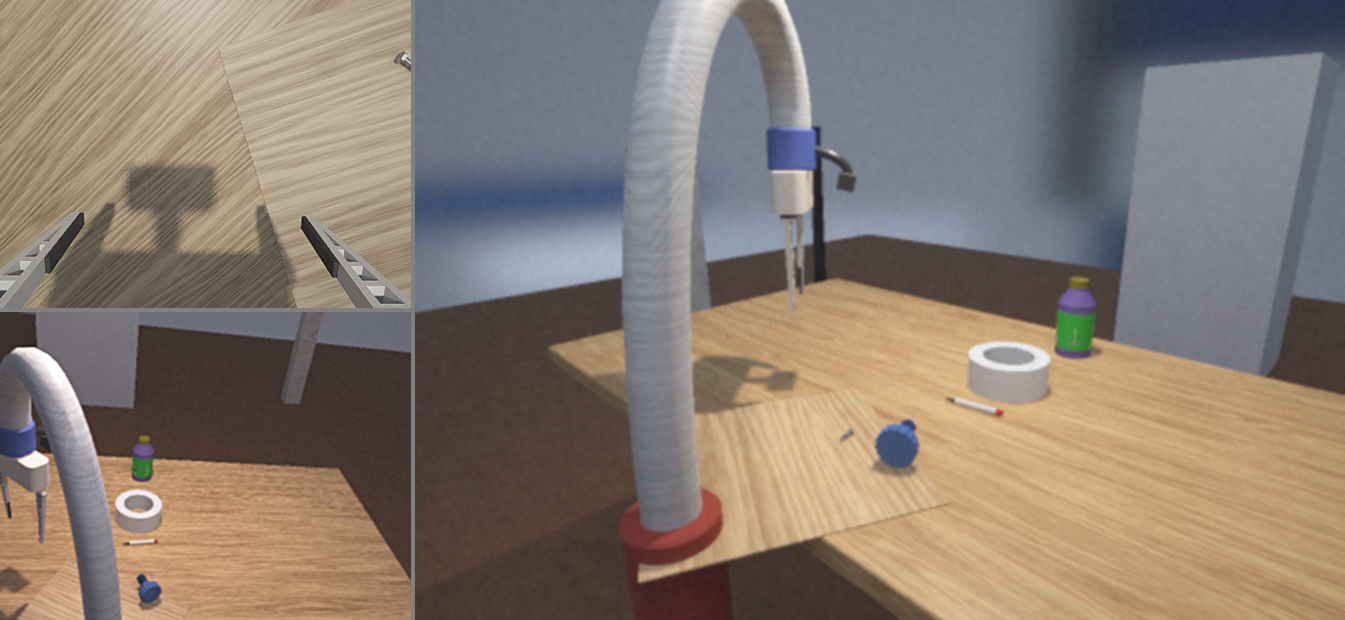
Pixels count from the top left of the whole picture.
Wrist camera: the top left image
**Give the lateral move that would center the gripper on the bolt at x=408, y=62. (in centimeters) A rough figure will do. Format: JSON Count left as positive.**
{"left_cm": -16}

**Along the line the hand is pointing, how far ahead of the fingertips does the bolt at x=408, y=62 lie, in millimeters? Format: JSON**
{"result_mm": 125}

